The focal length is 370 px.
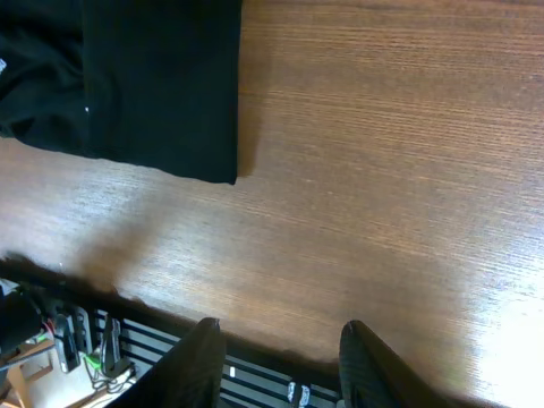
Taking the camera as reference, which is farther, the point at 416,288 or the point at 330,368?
the point at 330,368

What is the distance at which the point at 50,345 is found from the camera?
488 millimetres

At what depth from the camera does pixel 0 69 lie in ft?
1.226

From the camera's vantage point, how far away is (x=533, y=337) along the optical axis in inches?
10.78

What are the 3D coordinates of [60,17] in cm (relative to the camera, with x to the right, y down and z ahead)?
(-19.8, -17.5, 34.6)

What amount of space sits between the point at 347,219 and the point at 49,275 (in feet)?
1.338

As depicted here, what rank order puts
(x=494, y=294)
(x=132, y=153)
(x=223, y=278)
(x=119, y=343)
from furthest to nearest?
1. (x=119, y=343)
2. (x=223, y=278)
3. (x=132, y=153)
4. (x=494, y=294)

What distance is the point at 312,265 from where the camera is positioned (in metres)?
0.331

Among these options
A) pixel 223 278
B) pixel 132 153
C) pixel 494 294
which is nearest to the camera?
pixel 494 294

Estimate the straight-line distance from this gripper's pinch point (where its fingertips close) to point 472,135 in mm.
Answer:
226

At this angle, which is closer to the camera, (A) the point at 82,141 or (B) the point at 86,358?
(A) the point at 82,141

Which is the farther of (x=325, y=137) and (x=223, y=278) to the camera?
(x=223, y=278)

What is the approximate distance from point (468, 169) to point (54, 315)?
479 mm

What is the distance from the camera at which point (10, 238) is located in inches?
19.63

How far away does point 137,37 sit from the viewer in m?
0.300

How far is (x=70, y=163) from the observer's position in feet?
1.361

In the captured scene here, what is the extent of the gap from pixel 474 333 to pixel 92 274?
0.416 m

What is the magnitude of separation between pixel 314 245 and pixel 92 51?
25.4cm

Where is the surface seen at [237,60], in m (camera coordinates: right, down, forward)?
(-0.027, -0.112, 0.288)

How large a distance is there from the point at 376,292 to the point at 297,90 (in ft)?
0.599

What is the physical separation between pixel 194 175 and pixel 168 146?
0.034 m

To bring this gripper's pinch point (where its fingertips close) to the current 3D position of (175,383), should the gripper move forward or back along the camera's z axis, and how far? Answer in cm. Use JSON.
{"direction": "back", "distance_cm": 3.4}

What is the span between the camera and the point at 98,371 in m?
0.461

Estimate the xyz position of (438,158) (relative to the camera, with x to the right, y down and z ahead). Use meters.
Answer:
(0.122, -0.034, 0.266)

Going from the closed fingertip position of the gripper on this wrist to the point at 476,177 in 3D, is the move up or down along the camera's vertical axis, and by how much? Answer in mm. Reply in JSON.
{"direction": "up", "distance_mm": 54}

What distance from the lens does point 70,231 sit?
446 millimetres

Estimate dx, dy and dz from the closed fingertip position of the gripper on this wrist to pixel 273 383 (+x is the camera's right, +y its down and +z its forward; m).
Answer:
(0.000, 0.144, 0.270)
